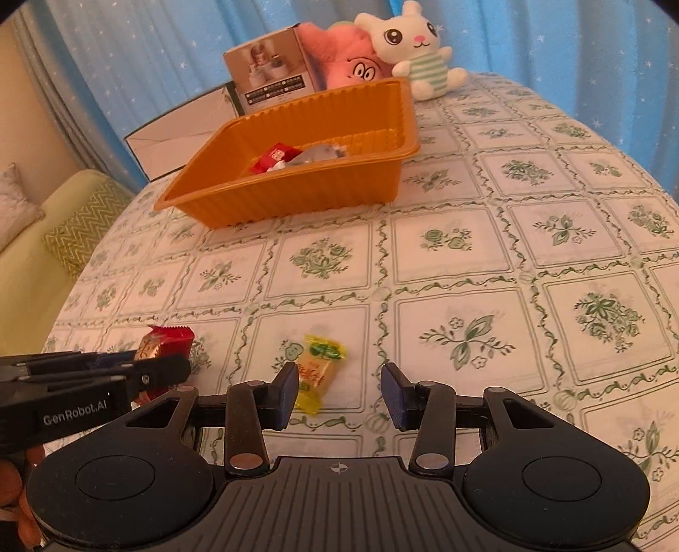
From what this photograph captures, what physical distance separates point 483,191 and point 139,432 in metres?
0.290

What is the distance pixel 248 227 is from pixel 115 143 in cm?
130.3

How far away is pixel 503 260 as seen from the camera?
200mm

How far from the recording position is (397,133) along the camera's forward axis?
14.03 inches

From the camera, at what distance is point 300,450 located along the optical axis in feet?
0.520

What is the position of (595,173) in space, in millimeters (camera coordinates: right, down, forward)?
(263, -123, 227)

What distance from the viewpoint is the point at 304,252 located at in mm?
265

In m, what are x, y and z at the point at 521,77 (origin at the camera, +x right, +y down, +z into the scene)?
(0.438, -0.516, 0.532)

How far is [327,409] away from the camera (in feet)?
0.560

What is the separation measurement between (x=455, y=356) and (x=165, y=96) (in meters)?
1.183

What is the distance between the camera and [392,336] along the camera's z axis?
190mm

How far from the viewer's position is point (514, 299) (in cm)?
17.9

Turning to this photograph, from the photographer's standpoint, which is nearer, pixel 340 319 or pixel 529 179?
pixel 340 319

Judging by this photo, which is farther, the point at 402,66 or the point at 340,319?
the point at 402,66

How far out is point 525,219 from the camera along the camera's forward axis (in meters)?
0.217

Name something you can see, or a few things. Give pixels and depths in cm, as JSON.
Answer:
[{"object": "yellow candy", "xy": [316, 367], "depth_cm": 17.8}]

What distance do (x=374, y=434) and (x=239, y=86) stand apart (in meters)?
0.571

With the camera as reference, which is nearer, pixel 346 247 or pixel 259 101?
pixel 346 247
